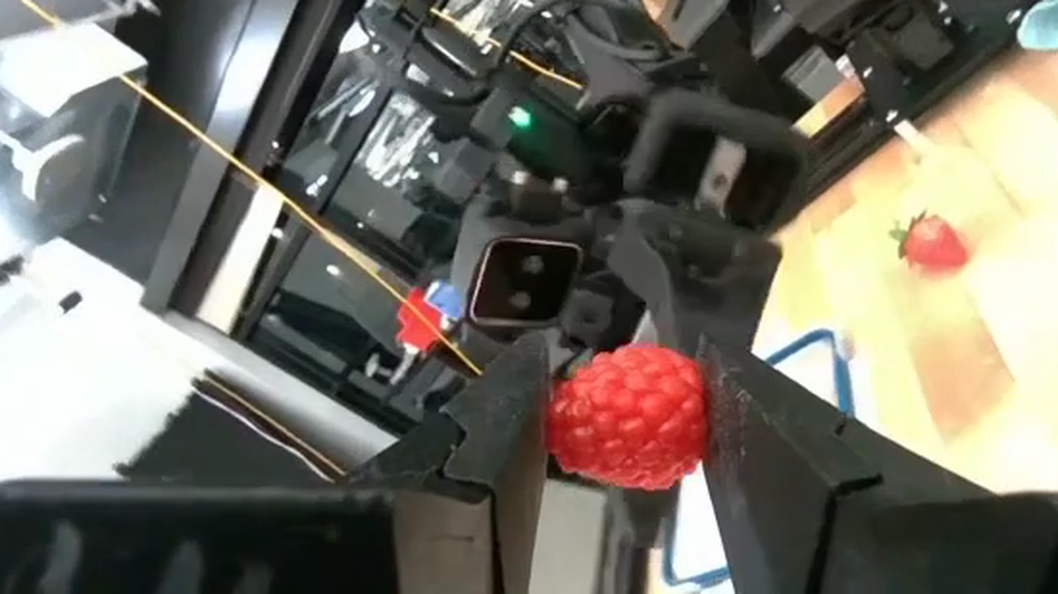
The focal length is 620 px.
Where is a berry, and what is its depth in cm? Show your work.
Location: (628, 410)
Opposite edges: (627, 346), (627, 487)
Apparent size = 487 - 346 = 141 px
Actual size ≈ 2.1 cm
Distance from the camera = focal length * actual size / apparent size = 620 * 2.1 / 141 = 9.2 cm
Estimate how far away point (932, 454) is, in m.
0.332
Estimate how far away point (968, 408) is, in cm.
33.1
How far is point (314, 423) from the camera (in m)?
4.560
